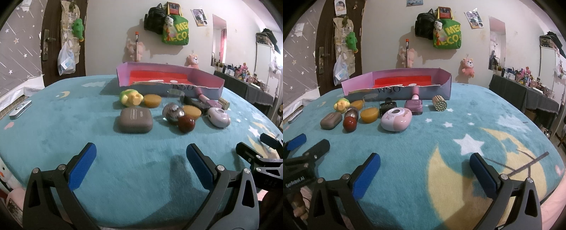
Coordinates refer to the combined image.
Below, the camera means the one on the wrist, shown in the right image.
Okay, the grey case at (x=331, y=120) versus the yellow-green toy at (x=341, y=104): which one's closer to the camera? the grey case
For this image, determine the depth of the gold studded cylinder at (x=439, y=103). 211 mm
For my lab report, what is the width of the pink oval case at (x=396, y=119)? 46 mm
